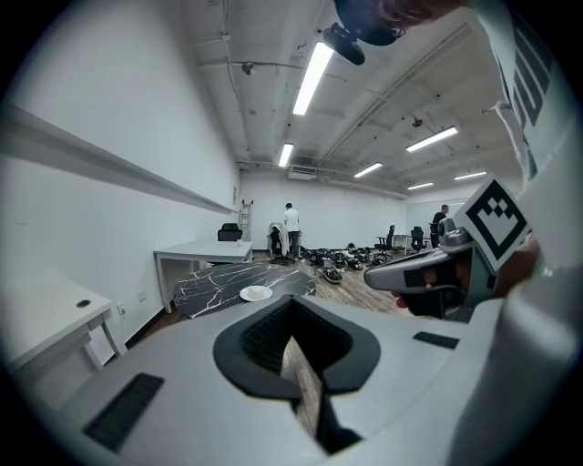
Q: Is the distance from the camera to the surface at (401, 218) smaller than the distance from the camera to the plate located at (255, 294)?
A: no
Q: Depth reading at the surface at (401, 184), in m? Number only.
A: 5.28
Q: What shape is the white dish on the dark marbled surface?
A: The white dish is round.
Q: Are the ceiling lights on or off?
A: The ceiling lights are on.
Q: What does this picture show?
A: A wide-angle view from a gripper shows a white room with a dark marbled table holding a white dish, pale desks, people in the background and a lot of dark items spread over the floor.
